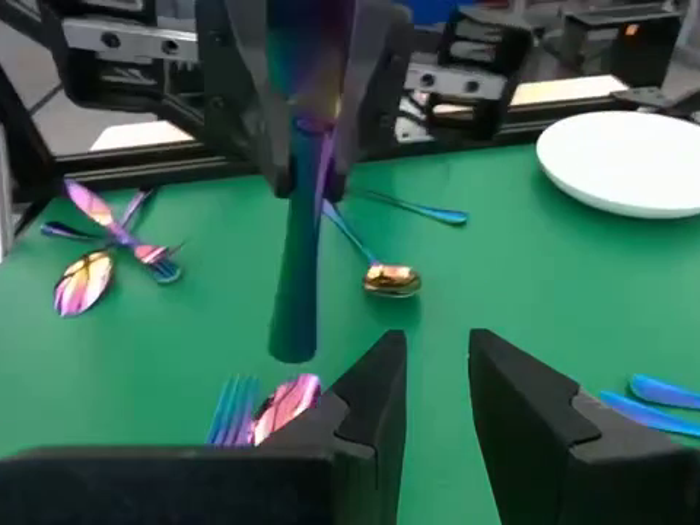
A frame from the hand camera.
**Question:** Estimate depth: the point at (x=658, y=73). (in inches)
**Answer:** About 81 inches.

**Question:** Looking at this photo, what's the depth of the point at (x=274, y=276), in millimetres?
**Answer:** Its depth is about 401 millimetres.

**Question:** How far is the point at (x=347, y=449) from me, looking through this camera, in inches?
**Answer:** That's 2 inches.

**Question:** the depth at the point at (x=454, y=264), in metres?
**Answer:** The point at (x=454, y=264) sits about 0.39 metres away.

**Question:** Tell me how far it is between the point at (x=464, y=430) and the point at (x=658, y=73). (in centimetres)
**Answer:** Just about 246 centimetres.

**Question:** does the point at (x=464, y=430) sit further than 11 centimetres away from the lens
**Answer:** Yes

